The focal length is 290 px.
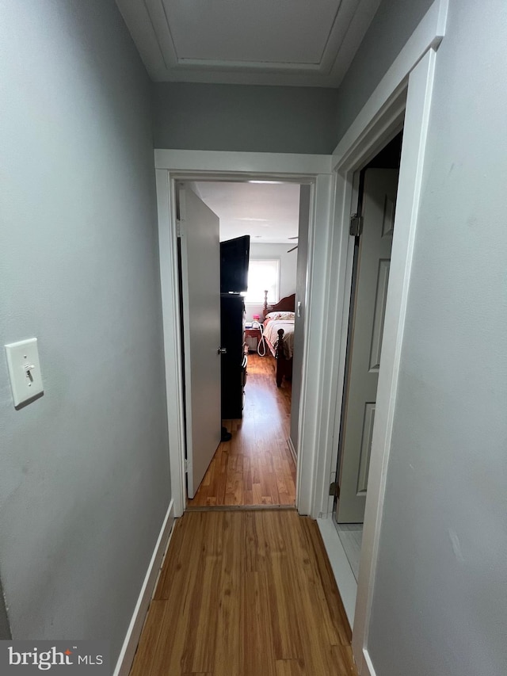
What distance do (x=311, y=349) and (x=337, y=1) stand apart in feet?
4.53

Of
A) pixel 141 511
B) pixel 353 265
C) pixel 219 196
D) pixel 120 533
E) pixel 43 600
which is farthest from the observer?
pixel 219 196

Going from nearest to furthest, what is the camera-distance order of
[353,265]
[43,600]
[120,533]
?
[43,600], [120,533], [353,265]

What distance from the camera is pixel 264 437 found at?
2.76 metres

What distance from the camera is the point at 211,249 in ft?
7.01

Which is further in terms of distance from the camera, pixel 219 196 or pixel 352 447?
pixel 219 196

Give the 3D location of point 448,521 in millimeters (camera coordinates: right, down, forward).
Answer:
(442, 414, 646)

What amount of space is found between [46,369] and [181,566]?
1398mm

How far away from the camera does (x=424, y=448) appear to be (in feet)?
2.42

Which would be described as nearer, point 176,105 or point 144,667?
point 144,667

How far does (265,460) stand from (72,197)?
223cm

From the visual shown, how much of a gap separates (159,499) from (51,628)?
0.86m

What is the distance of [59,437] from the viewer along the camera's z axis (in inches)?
27.0

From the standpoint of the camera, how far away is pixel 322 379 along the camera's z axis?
63.7 inches

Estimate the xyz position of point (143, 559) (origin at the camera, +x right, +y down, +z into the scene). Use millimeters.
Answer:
(-484, 978, 1259)

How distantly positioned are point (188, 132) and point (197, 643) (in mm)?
2280

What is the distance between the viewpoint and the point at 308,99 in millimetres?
1423

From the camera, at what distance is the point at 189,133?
55.9 inches

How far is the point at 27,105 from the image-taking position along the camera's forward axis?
1.93ft

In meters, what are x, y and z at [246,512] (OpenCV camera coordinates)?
(-0.04, 1.13, 1.84)

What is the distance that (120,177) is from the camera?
1034 mm

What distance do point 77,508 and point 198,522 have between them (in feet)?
3.97

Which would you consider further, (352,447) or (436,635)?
(352,447)
